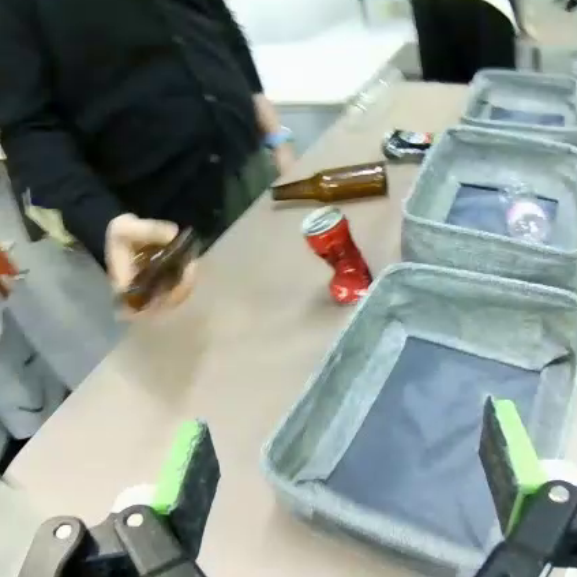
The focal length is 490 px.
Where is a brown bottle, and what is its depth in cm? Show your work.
Position in the image: (358, 182)
Edges: (271, 193), (385, 178)
Span in the image = √((385 - 271)² + (193 - 178)²) = 115 px
Real span ≈ 18.8 cm
Distance = focal length · real span / span in the image = 490 · 18.8 / 115 = 80.1 cm
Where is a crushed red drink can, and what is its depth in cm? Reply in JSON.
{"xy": [323, 227], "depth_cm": 53.9}
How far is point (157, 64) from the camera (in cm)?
68.2
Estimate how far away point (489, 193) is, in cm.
69.4
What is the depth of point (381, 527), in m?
0.31
